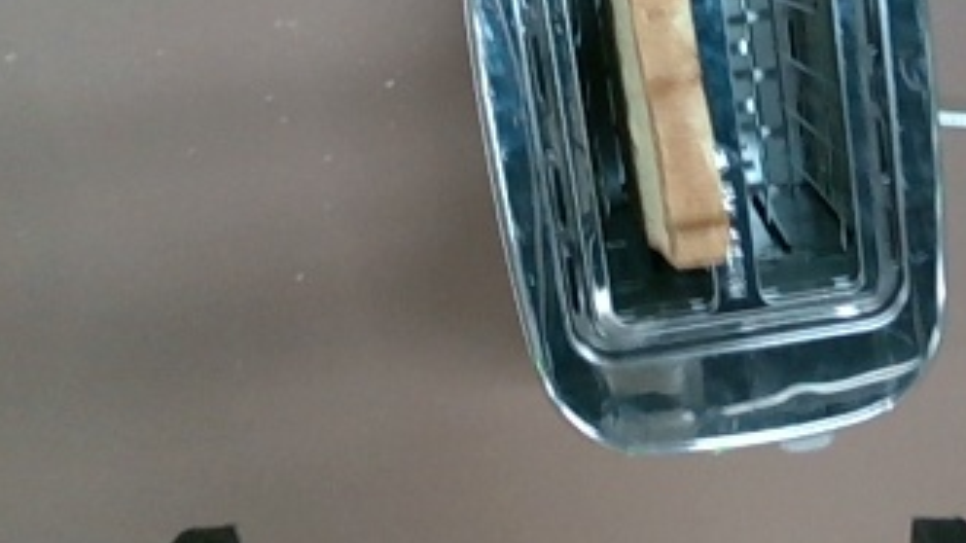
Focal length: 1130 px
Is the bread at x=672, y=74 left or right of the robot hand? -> right
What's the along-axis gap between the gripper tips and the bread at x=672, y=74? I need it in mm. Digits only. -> 176
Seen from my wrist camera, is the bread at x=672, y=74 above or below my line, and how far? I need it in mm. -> up 56
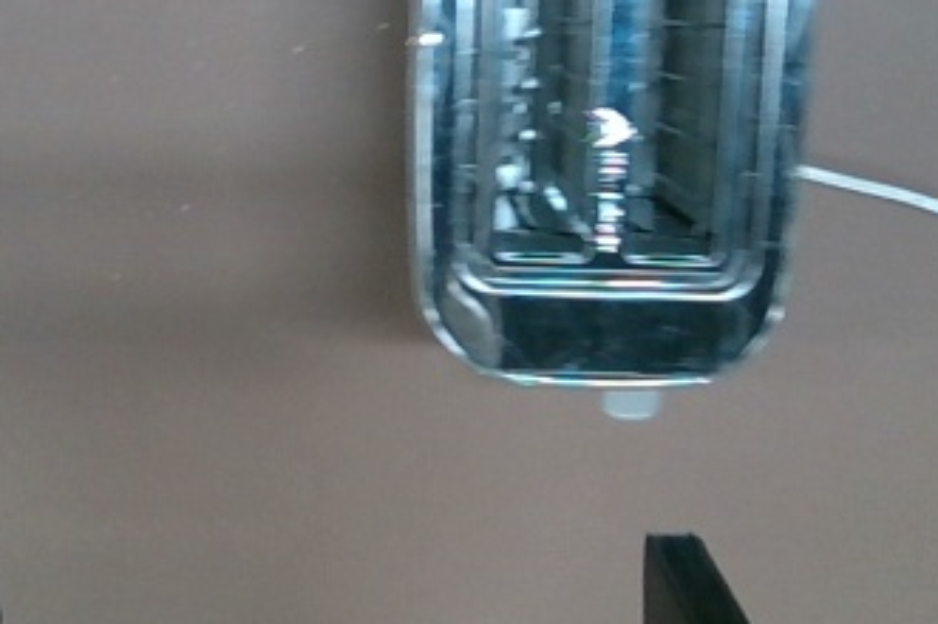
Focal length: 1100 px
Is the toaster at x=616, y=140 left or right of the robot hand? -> right
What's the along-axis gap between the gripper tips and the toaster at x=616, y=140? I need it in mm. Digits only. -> 277
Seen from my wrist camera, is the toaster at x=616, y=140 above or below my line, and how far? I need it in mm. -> up 35
